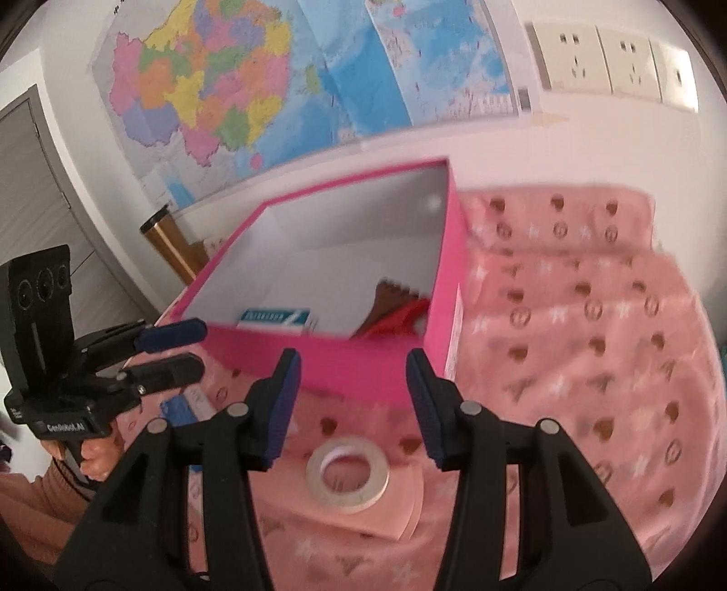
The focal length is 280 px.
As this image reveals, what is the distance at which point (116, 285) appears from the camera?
109.6 centimetres

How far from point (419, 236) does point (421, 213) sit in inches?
1.41

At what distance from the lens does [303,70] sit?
0.29 m

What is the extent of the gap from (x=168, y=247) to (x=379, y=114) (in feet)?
1.63

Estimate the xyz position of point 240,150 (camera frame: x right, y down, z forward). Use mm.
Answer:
(-198, -239, 425)

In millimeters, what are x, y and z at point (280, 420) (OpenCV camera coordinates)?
(-23, 42, 78)

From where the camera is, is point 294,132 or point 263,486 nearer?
point 263,486

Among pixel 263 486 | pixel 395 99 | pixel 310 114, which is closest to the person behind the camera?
pixel 263 486

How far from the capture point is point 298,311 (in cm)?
32.9

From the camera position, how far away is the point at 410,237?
379 millimetres

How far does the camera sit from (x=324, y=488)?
0.16 meters

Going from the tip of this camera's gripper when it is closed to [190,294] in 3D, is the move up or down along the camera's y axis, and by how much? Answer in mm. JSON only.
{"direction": "up", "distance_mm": 26}

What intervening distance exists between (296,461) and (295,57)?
460mm

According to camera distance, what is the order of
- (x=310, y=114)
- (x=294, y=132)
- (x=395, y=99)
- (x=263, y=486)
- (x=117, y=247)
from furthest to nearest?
1. (x=117, y=247)
2. (x=294, y=132)
3. (x=310, y=114)
4. (x=395, y=99)
5. (x=263, y=486)

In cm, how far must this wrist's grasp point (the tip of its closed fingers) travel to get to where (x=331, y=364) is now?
6.6

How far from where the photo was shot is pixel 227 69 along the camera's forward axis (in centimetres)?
31.0

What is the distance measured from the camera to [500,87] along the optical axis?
220mm

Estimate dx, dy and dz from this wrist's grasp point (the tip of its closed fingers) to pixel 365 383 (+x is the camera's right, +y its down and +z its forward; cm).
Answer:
(0.8, 3.6, 7.0)

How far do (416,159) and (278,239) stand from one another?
0.25 m

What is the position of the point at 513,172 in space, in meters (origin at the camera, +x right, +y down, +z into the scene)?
(0.201, -0.141, 0.286)

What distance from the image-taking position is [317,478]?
163 mm

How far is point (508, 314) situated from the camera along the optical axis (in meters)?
0.23

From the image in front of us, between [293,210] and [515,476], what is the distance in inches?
16.74

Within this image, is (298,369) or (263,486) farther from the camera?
(263,486)

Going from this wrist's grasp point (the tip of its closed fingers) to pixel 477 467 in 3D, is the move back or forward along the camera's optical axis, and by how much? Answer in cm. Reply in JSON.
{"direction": "back", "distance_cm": 7.7}

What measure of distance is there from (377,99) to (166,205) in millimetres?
485

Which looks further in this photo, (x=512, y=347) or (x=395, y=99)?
(x=395, y=99)
